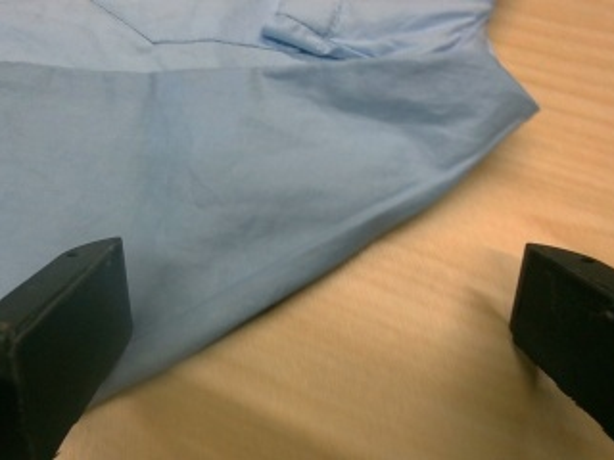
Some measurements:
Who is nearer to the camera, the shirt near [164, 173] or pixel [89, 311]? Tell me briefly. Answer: Out of the shirt near [164, 173] and pixel [89, 311], closest to the camera is pixel [89, 311].
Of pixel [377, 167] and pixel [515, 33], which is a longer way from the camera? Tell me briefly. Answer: Looking at pixel [377, 167] and pixel [515, 33], the one further back is pixel [515, 33].
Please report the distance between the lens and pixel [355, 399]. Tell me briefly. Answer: From where the picture was taken, pixel [355, 399] is about 104 millimeters away.
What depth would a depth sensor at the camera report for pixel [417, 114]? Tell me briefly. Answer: The range from the camera to pixel [417, 114] is 105 millimeters.
